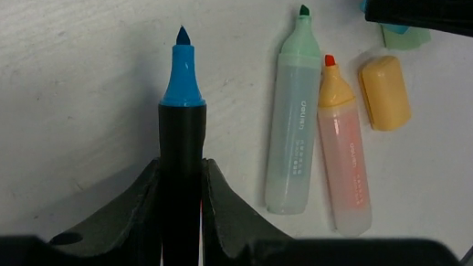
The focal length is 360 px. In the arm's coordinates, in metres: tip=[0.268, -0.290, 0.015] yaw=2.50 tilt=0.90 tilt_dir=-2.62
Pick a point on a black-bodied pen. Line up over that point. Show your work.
Black-bodied pen: pixel (182, 196)
Where the gripper would land: (179, 162)
Error right in the picture ~ -0.012 m
Error up in the picture ~ -0.005 m
Picture right, in the arm's axes = (cos(yaw), sin(yaw)) = (cos(2.50), sin(2.50)) = (-0.801, 0.598)
Picture up, in the arm's axes = (-sin(yaw), cos(yaw)) = (-0.598, -0.801)
Move = error right * picture right + error up * picture up = -0.012 * (-0.801, 0.598) + (-0.005) * (-0.598, -0.801) = (0.013, -0.003) m
Goal = tip + move = (0.268, -0.290) + (0.013, -0.003) = (0.281, -0.293) m
Distance to move = sqrt(0.013**2 + (-0.003)**2) = 0.013 m
Lined up before moving (within 0.02 m)? 0.013 < 0.02, so yes
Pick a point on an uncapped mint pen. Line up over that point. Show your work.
Uncapped mint pen: pixel (294, 128)
Where the gripper would land: (179, 162)
Error right in the picture ~ 0.055 m
Error up in the picture ~ 0.013 m
Picture right, in the arm's axes = (cos(yaw), sin(yaw)) = (cos(2.50), sin(2.50)) = (-0.801, 0.598)
Picture up, in the arm's axes = (-sin(yaw), cos(yaw)) = (-0.598, -0.801)
Move = error right * picture right + error up * picture up = 0.055 * (-0.801, 0.598) + 0.013 * (-0.598, -0.801) = (-0.052, 0.022) m
Goal = tip + move = (0.268, -0.290) + (-0.052, 0.022) = (0.216, -0.268) m
Distance to move = sqrt((-0.052)**2 + 0.022**2) = 0.056 m
Lined up before moving (within 0.02 m)? 0.056 >= 0.02, so no
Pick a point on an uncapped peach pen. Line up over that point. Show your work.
Uncapped peach pen: pixel (344, 159)
Where the gripper would land: (179, 162)
Error right in the picture ~ 0.092 m
Error up in the picture ~ -0.005 m
Picture right, in the arm's axes = (cos(yaw), sin(yaw)) = (cos(2.50), sin(2.50)) = (-0.801, 0.598)
Picture up, in the arm's axes = (-sin(yaw), cos(yaw)) = (-0.598, -0.801)
Move = error right * picture right + error up * picture up = 0.092 * (-0.801, 0.598) + (-0.005) * (-0.598, -0.801) = (-0.071, 0.059) m
Goal = tip + move = (0.268, -0.290) + (-0.071, 0.059) = (0.197, -0.231) m
Distance to move = sqrt((-0.071)**2 + 0.059**2) = 0.092 m
Lined up before moving (within 0.02 m)? 0.092 >= 0.02, so no
